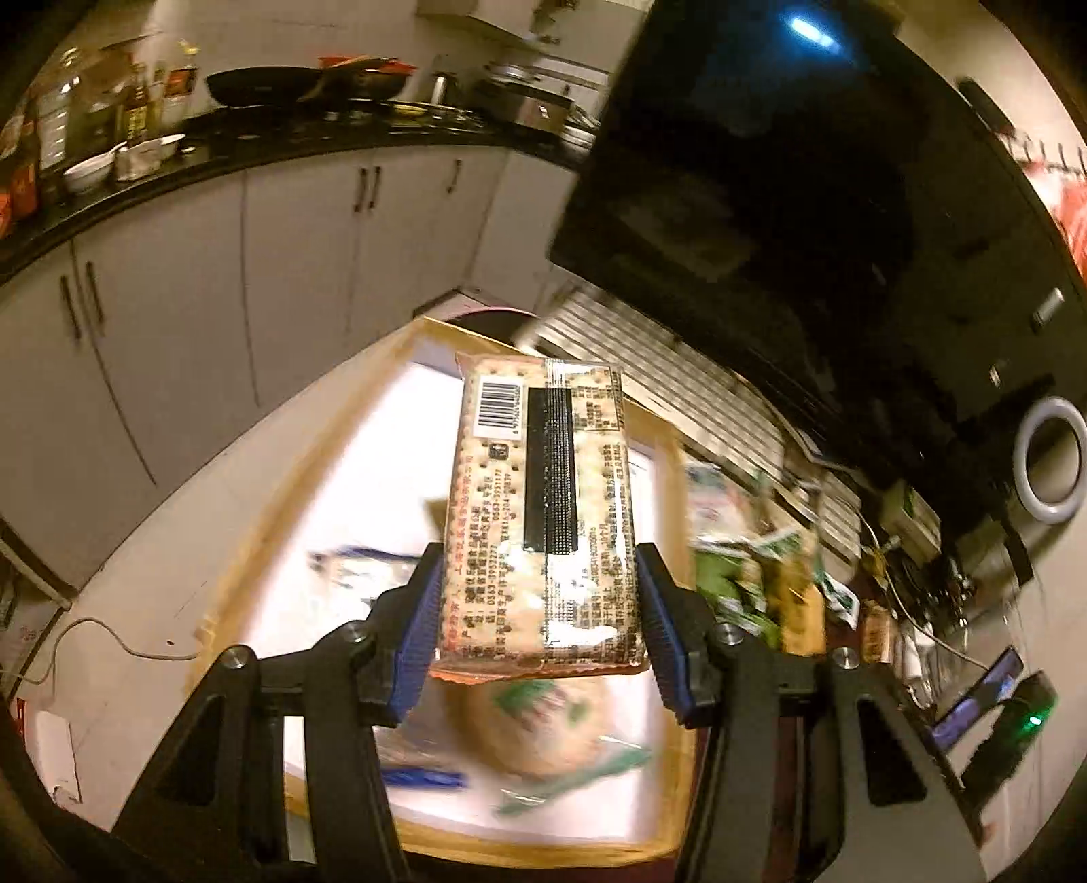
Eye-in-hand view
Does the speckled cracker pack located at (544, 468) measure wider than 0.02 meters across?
Yes.
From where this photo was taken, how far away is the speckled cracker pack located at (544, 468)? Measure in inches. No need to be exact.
Around 5 inches.
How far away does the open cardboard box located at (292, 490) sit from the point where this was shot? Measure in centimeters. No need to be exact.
Around 18 centimeters.
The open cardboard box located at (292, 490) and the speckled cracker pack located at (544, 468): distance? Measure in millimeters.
Around 136 millimeters.
